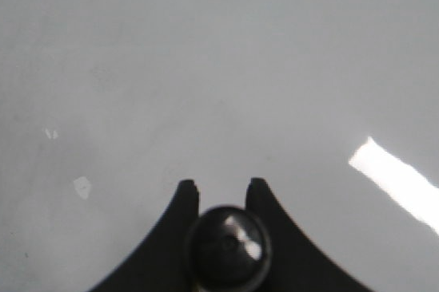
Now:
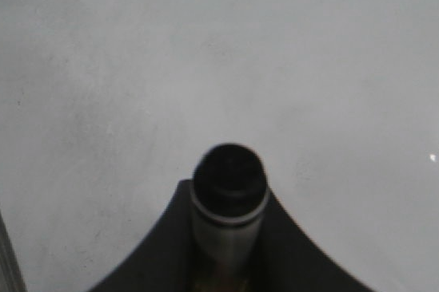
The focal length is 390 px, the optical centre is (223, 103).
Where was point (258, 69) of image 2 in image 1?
[137, 93]
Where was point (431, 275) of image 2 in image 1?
hidden
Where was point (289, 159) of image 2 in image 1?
[158, 169]
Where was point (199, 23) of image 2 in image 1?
[87, 53]
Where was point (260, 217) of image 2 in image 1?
on the gripper
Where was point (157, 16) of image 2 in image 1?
[49, 46]
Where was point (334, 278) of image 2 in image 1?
on the gripper
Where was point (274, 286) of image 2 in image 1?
on the gripper
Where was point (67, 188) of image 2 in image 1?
out of view
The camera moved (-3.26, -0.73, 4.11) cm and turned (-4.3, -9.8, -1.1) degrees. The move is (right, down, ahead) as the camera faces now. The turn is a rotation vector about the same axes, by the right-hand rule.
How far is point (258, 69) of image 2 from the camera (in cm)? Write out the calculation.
Match in image 1: (137, 93)
Lens distortion: small
With the camera's turn undone = (137, 93) rotated by (4.3, 9.8, 1.1) degrees = (205, 63)
Shift in x = 205 − 258 = -53 px
Pixels from centre = 205 − 223 = -18 px
Depth = (focal length × move right − pixels from centre × move ahead) ÷ shift = (390 × (-3.26) − (-18) × 4.11) ÷ (-53) = (-1271.4 − (-73.98)) ÷ (-53) = -1197.42 ÷ (-53) = 22.6 cm
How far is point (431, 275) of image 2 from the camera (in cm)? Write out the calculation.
Match in image 1: hidden, so can't triangulate
Depth ≈ 16.7 cm
